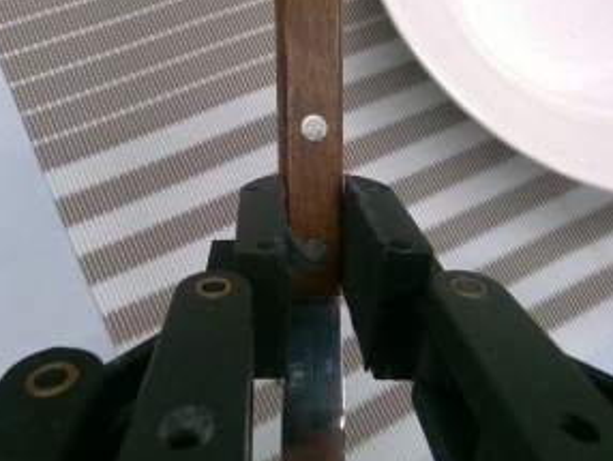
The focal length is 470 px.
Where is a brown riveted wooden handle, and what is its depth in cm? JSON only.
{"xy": [320, 52], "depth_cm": 9.7}
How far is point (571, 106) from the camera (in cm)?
19.0
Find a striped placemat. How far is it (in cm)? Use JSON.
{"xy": [133, 33], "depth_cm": 18.8}
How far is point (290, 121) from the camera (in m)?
0.098
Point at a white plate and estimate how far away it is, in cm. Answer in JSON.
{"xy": [566, 41], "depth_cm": 20.6}
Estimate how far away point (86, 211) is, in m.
0.169
